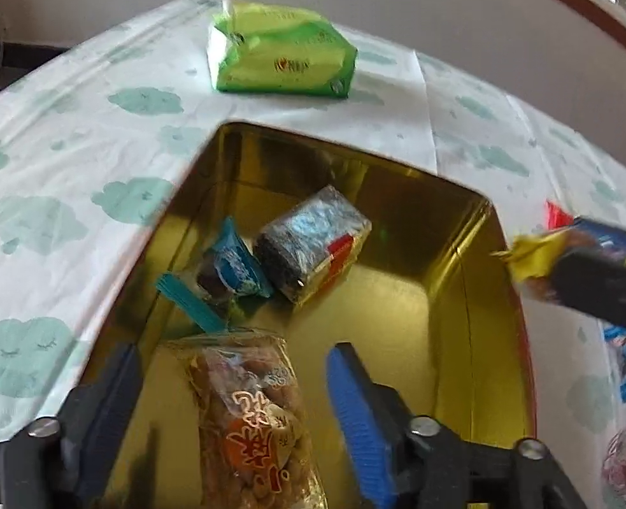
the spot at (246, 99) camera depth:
33.2 cm.
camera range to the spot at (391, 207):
25.4 cm.
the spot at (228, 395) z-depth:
14.2 cm.
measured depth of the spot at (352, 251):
22.0 cm.
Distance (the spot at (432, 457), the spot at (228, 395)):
9.2 cm.
